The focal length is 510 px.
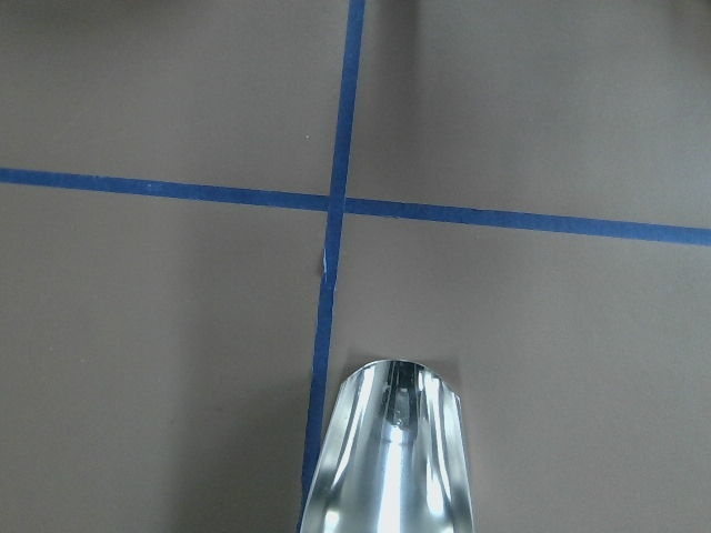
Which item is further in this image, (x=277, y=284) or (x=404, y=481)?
(x=277, y=284)

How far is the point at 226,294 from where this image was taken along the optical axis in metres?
0.33

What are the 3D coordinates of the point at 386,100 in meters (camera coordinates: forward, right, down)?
(0.326, 0.018, -0.104)

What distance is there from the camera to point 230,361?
33.3 centimetres

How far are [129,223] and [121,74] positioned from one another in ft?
0.32

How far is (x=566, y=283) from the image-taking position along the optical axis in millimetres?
318

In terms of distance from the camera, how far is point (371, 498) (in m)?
0.30

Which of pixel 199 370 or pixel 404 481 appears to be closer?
pixel 404 481

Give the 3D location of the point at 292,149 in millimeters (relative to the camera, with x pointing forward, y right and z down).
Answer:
(330, -41, -74)

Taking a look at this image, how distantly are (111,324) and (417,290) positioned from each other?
0.20 metres

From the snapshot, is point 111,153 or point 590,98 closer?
point 590,98

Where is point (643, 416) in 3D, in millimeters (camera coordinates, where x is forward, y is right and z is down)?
(315, 176, 94)

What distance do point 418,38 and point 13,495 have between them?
0.40 m

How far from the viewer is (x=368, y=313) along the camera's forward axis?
12.86 inches

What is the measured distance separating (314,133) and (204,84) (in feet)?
0.26

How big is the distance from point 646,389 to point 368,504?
0.601 feet

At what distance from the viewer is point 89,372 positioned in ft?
1.11

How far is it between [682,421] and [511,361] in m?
0.11

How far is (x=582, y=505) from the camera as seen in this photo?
12.49 inches

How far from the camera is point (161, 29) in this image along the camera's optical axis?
336 mm

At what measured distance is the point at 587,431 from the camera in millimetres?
317
